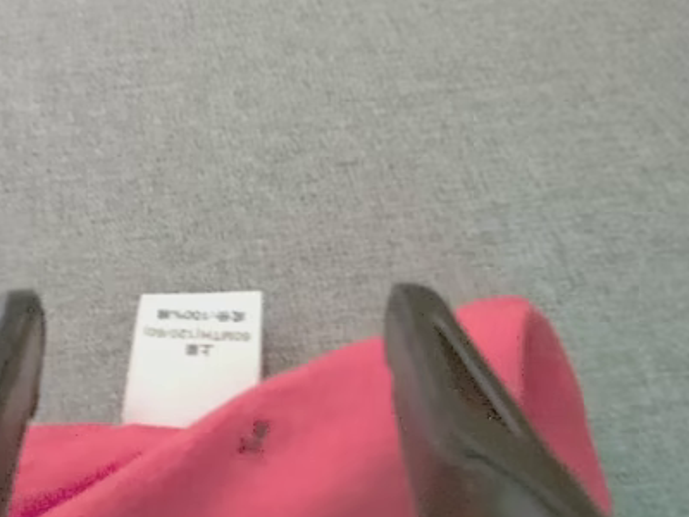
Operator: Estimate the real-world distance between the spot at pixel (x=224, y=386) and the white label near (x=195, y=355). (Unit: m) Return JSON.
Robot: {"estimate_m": 0.010}
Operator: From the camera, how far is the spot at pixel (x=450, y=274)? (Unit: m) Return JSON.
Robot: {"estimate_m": 0.191}
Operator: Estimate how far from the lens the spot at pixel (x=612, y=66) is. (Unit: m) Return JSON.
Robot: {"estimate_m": 0.235}
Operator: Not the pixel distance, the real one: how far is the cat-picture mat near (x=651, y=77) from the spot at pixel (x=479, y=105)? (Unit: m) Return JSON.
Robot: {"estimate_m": null}
